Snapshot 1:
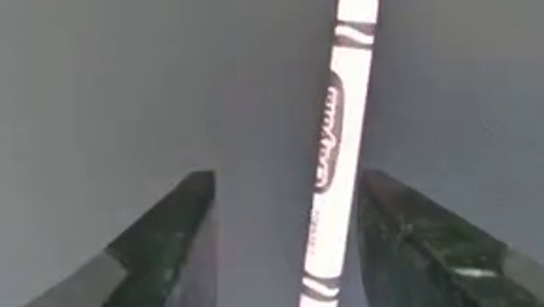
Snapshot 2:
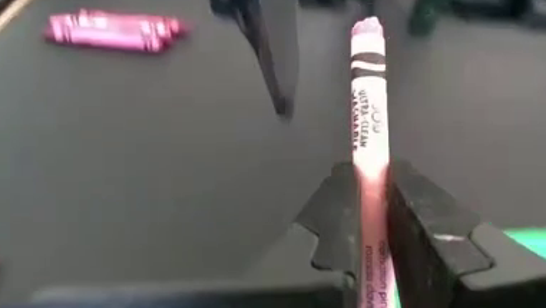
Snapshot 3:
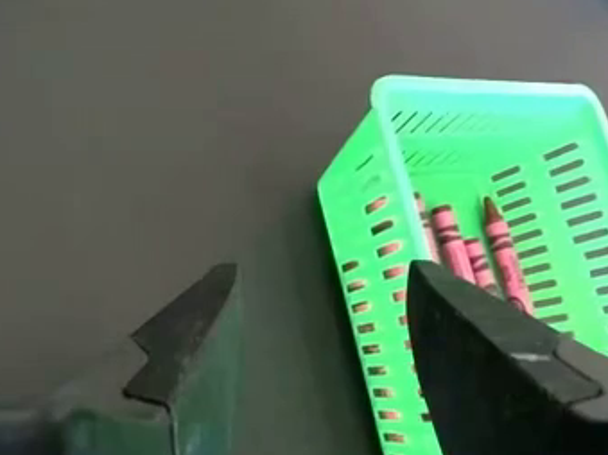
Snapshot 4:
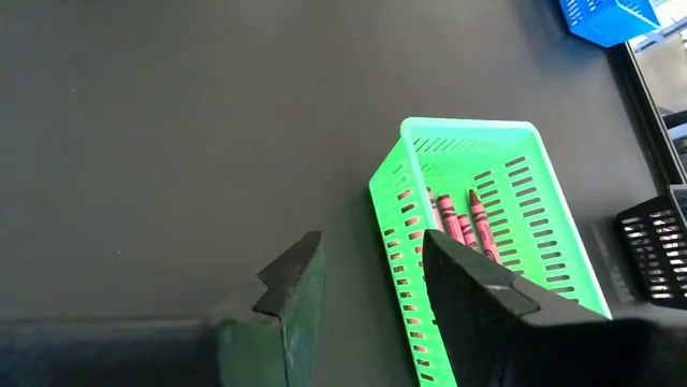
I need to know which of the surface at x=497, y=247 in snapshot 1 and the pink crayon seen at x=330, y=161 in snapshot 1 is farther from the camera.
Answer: the pink crayon seen at x=330, y=161 in snapshot 1
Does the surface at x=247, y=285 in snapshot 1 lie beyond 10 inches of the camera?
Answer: no
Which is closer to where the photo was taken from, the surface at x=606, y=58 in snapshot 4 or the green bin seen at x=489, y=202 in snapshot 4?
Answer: The green bin seen at x=489, y=202 in snapshot 4 is closer to the camera.
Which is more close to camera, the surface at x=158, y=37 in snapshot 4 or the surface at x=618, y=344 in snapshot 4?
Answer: Going with the surface at x=618, y=344 in snapshot 4.
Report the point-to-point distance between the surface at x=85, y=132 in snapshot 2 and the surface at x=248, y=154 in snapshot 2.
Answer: Approximately 4.1 inches.
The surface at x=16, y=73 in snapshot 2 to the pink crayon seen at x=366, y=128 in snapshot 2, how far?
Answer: About 12.6 inches apart.
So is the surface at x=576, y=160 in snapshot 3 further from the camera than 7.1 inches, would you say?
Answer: yes
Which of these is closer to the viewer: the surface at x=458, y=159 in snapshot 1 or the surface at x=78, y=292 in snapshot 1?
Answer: The surface at x=78, y=292 in snapshot 1 is in front.
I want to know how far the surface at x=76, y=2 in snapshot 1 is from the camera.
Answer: Close to 6.2 inches.
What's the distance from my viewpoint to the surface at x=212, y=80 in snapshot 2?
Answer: Roughly 14.4 inches.
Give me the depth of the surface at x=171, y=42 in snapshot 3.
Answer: Looks like 8.1 inches.
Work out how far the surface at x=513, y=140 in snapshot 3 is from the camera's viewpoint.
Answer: Maybe 9.1 inches.
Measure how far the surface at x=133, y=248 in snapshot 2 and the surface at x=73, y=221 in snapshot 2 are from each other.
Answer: roughly 1.5 inches
